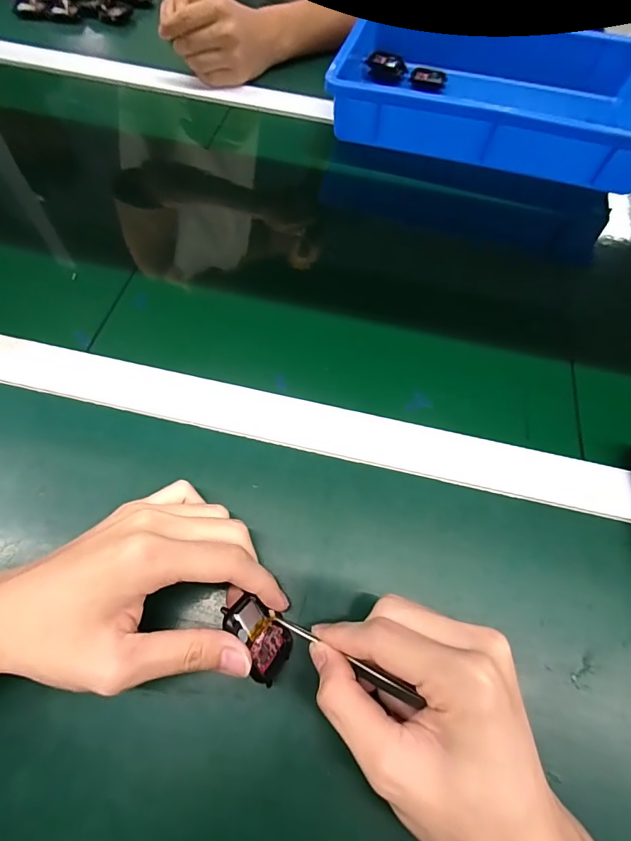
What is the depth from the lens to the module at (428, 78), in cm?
55.9
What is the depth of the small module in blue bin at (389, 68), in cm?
56.1
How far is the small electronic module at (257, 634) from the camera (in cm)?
24.0
